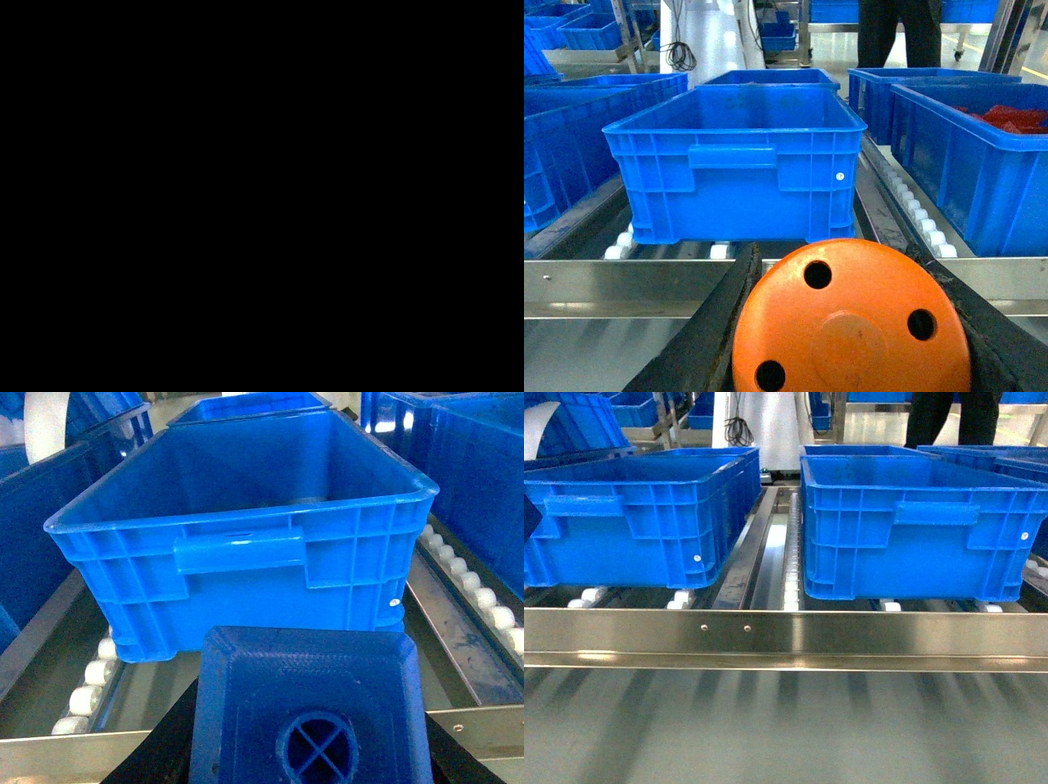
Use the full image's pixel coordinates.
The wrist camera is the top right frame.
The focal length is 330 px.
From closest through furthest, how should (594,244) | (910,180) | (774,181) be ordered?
(774,181), (594,244), (910,180)

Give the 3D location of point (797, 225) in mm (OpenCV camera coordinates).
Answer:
(10, 30, 438)

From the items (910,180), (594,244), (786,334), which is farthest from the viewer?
(910,180)

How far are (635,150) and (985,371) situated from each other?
1.342ft

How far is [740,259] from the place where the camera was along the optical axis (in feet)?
0.308

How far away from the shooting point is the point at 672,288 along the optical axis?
443 millimetres

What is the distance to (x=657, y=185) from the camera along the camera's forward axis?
1.365 ft

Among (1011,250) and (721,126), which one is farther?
(721,126)

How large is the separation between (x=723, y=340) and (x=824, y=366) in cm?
2.0

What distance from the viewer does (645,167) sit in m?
0.405

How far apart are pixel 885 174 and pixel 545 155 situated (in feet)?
2.039

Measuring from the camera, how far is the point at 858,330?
0.209 ft

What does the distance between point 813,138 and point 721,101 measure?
0.471 meters

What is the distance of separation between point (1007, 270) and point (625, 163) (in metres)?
0.499

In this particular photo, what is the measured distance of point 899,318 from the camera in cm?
6.5

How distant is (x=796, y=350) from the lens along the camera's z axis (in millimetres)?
64

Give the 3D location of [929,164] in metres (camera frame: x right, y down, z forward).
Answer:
(0.248, -0.068, 0.580)

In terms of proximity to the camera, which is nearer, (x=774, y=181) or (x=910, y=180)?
(x=774, y=181)

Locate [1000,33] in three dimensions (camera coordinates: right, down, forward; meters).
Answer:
(0.651, -0.527, 1.004)

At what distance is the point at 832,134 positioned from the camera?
380 millimetres

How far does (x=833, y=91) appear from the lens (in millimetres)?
744

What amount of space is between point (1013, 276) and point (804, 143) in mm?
320

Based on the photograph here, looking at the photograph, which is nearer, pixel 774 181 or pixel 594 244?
pixel 774 181
